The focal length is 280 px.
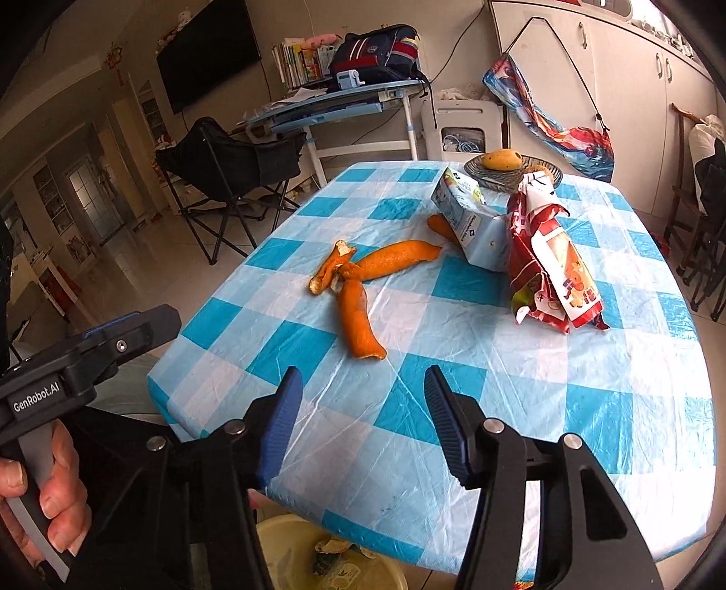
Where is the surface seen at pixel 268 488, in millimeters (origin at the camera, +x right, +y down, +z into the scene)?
(-55, 106, 130)

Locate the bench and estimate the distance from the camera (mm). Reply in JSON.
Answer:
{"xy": [567, 409], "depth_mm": 122}

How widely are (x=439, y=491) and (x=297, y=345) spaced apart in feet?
0.47

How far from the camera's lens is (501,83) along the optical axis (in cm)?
71.1

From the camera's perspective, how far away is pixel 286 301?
0.25 meters

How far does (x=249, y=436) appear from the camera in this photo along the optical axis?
0.07 metres

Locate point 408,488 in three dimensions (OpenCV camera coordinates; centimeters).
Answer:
(2.3, 9.3, 11.8)

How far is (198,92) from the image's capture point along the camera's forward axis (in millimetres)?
1438

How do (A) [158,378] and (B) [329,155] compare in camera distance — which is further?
(B) [329,155]

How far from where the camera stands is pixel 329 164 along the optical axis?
1563 millimetres

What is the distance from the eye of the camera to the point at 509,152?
13.11 inches

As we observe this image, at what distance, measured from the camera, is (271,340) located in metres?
0.21

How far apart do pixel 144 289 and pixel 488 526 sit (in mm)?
2052

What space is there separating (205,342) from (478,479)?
0.799 feet

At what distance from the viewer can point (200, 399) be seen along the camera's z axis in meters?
0.18

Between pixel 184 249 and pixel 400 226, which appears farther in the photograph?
pixel 184 249

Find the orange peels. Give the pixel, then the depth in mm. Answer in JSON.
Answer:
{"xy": [359, 290], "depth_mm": 212}

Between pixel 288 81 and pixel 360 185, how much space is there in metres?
1.28

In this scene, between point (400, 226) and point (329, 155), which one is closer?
point (400, 226)

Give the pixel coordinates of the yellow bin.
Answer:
[291,540]
